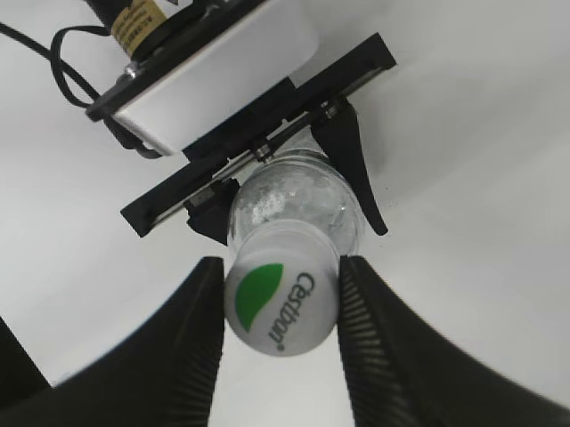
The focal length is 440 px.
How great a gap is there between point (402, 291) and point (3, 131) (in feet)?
0.964

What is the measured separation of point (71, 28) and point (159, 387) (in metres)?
0.258

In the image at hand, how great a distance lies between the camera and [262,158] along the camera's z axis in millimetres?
191

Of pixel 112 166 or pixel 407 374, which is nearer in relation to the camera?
pixel 407 374

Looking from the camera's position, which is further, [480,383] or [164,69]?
[164,69]

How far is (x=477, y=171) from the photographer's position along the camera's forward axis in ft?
0.875

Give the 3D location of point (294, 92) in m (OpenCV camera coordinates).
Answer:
(0.003, -0.047, 0.195)

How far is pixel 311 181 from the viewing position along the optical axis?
165mm

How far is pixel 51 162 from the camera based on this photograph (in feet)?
1.002

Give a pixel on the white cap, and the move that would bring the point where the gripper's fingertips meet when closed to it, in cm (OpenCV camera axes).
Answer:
(280, 307), offset (0.0, 0.1, -1.7)

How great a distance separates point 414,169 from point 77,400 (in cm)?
24.2

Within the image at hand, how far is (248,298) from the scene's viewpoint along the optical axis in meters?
0.105

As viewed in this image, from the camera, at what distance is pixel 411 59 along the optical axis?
26.6 cm

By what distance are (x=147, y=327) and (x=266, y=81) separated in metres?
0.080

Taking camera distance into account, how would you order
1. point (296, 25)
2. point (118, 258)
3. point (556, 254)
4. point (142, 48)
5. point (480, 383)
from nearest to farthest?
1. point (480, 383)
2. point (296, 25)
3. point (142, 48)
4. point (556, 254)
5. point (118, 258)

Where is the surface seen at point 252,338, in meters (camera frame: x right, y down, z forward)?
(-0.008, 0.035, 0.107)

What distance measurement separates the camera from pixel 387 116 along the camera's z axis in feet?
0.893

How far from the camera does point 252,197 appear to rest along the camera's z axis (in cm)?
16.3
